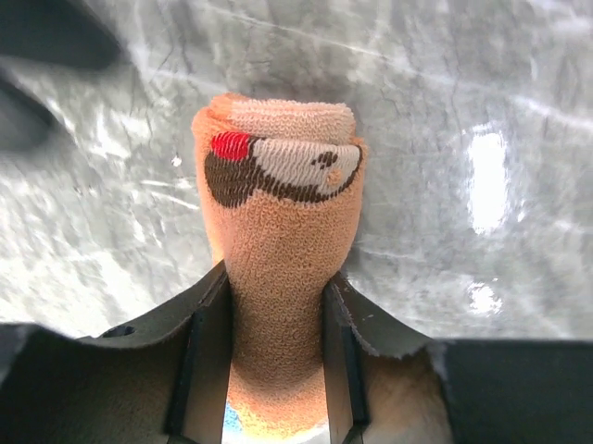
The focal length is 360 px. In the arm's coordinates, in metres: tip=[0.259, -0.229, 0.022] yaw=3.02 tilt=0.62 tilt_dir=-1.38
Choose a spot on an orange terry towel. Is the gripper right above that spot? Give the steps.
Orange terry towel: at (281, 164)
Going straight down, the gripper lands at: (280, 267)
Error right in the image ~ 0.010 m
Error up in the image ~ 0.047 m
Image right, in the arm's axes = (cos(yaw), sin(yaw)) = (cos(3.02), sin(3.02)) = (-0.993, 0.121)
Image up, in the arm's axes = (-sin(yaw), cos(yaw)) = (-0.121, -0.993)
Move = error right * image right + error up * image up = 0.010 * (-0.993, 0.121) + 0.047 * (-0.121, -0.993) = (-0.016, -0.045) m
New position = tip + move = (0.259, -0.229) + (-0.016, -0.045) = (0.243, -0.274) m
Distance to move = sqrt((-0.016)**2 + (-0.045)**2) = 0.048 m
Lined up (within 0.02 m)? 0.048 >= 0.02, so no
